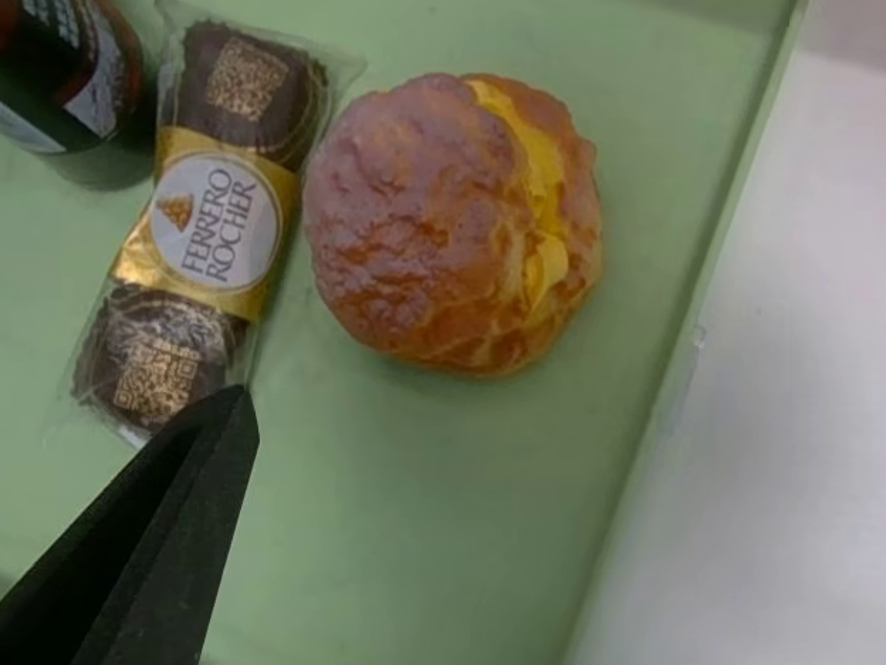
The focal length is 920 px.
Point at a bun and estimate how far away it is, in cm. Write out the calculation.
Pixel: (445, 222)
Endpoints: (303, 224), (601, 224)
Size in pixels = 601 - 303 = 298 px
Actual size ≈ 7.3 cm
Distance from the camera = focal length * actual size / size in pixels = 920 * 7.3 / 298 = 22.5 cm
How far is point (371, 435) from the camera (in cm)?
26.0
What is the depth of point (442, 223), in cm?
20.5
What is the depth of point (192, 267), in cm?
23.9
